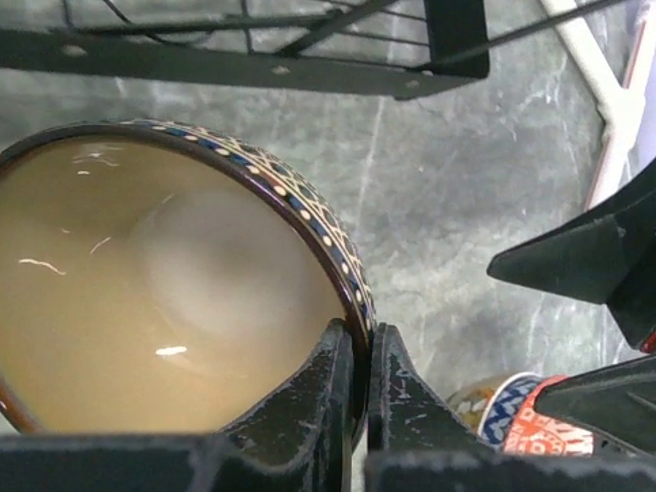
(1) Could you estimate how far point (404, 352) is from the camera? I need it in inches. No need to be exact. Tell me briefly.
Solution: Relative to the camera, point (404, 352) sits at a depth of 5 in.
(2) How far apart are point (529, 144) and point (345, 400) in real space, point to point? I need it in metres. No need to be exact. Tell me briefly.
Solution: The 3D distance between point (529, 144) and point (345, 400) comes to 0.48 m.
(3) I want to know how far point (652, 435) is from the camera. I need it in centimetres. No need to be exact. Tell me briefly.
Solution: Point (652, 435) has a depth from the camera of 23 cm.
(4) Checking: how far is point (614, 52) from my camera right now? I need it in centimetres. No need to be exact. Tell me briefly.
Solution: Point (614, 52) has a depth from the camera of 64 cm.
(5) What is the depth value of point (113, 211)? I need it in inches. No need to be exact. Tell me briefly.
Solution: Relative to the camera, point (113, 211) sits at a depth of 6 in.
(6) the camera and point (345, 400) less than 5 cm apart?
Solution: no
